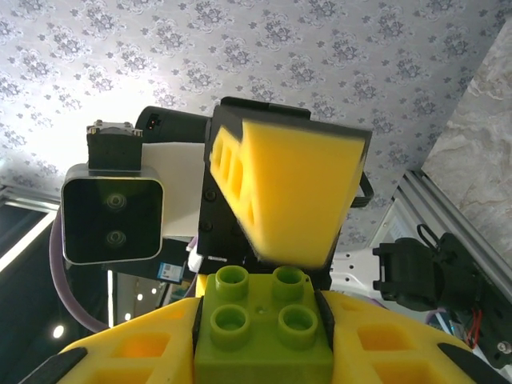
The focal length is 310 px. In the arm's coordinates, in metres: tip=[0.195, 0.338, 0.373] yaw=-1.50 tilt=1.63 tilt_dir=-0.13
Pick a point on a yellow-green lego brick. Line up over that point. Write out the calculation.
Yellow-green lego brick: at (262, 321)
Spot straight below the gripper: right of the image
Gap right in the image ≈ 0.007 m (measured parallel to the ground, though from here the point appears left of the landing spot)
Gap up in the image ≈ -0.015 m
Image right, in the arm's axes = (cos(yaw), sin(yaw)) = (cos(-1.50), sin(-1.50)) = (0.071, -0.997)
Image up, in the arm's axes = (-sin(yaw), cos(yaw)) = (0.997, 0.071)
Move = gap right × image right + gap up × image up = 0.007 × (0.071, -0.997) + (-0.015) × (0.997, 0.071) = (-0.014, -0.008) m
Goal = tip + move = (0.195, 0.338) + (-0.014, -0.008) = (0.181, 0.330) m
Distance to move = √((-0.014)² + (-0.008)²) = 0.016 m
Lined up to begin with (within 0.02 m)? 0.016 < 0.02, so yes
